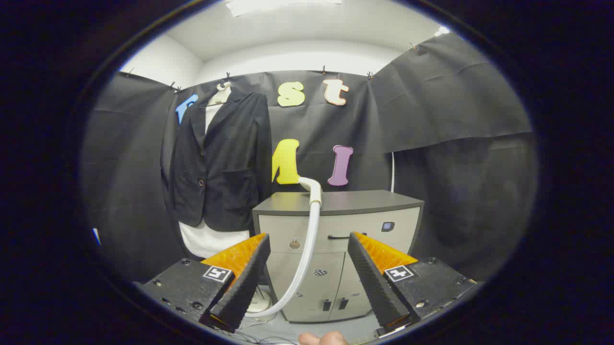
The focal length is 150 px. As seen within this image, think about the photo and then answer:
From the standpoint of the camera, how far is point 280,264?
406 millimetres

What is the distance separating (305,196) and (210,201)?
1.220 feet

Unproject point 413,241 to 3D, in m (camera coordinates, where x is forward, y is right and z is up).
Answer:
(0.432, 0.383, -0.289)

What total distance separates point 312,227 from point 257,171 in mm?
310

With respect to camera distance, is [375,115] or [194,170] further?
[375,115]

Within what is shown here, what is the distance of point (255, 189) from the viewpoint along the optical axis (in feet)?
1.68

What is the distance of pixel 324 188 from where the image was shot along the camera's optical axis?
105.2cm

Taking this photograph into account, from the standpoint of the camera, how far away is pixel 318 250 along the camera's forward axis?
0.41 m

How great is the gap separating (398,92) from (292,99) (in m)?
0.74

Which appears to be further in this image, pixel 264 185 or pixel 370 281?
pixel 264 185

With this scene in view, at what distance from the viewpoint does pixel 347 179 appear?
42.76 inches

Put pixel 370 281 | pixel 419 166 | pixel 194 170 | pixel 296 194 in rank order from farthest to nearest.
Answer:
pixel 419 166 > pixel 296 194 > pixel 194 170 > pixel 370 281

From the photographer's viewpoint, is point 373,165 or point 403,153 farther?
point 373,165

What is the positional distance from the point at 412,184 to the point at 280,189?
0.85 meters

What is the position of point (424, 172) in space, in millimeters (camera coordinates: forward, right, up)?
(715, 648, 14)

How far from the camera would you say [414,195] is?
0.80 meters

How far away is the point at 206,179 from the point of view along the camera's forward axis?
18.23 inches

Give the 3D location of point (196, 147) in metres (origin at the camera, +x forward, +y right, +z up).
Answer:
(0.465, -0.445, 0.120)

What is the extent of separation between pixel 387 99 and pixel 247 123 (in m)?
0.93

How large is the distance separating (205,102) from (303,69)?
3.035ft

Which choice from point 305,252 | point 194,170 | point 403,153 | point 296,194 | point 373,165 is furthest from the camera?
point 373,165

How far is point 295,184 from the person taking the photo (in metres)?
0.99

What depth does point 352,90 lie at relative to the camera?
1028mm
